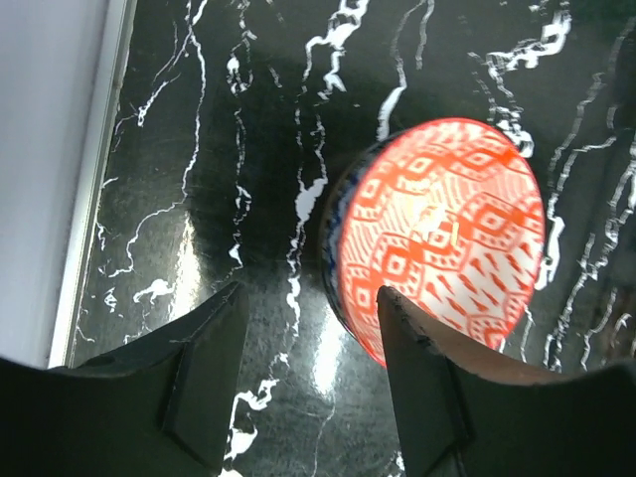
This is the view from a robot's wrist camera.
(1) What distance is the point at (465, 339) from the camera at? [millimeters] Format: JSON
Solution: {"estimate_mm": 94}
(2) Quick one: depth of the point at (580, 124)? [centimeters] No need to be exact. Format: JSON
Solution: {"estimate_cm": 26}
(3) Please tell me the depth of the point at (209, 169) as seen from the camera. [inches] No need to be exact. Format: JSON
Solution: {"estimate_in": 9}
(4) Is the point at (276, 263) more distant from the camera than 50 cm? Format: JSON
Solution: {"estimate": false}
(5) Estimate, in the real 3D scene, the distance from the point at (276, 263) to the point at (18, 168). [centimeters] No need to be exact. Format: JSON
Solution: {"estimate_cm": 13}
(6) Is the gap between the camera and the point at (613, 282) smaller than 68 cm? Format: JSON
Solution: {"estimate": true}
